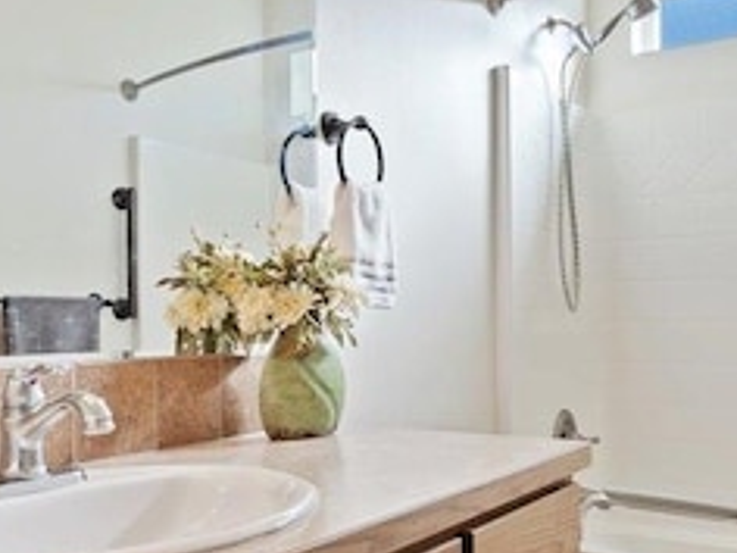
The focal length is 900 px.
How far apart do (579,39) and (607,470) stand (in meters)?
1.36

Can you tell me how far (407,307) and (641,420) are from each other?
1272 mm

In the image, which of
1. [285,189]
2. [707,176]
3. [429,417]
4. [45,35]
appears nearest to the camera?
[45,35]

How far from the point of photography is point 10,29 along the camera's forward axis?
125 cm

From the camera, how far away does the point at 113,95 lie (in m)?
1.42

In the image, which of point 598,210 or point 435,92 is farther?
point 598,210

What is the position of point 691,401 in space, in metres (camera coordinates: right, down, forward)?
(1.01, 0.40, 2.86)

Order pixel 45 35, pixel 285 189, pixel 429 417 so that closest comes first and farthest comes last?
pixel 45 35, pixel 285 189, pixel 429 417

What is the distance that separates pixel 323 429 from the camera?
60.5 inches

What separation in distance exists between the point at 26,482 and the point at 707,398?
2.33 meters

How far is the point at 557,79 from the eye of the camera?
9.24 ft

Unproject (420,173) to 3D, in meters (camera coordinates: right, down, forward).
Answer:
(0.12, -0.24, 2.10)

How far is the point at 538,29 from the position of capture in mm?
2708

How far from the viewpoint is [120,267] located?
140 centimetres

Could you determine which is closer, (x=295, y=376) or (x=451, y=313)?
(x=295, y=376)

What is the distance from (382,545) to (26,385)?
18.9 inches

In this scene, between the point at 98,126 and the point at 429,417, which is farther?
the point at 429,417

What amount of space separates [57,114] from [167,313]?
357 millimetres

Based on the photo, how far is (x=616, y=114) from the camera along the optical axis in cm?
300

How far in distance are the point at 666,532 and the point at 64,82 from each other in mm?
2272

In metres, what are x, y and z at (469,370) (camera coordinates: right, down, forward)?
(0.25, 0.24, 2.26)

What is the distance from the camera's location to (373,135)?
1.88 meters

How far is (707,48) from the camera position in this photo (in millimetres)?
2959
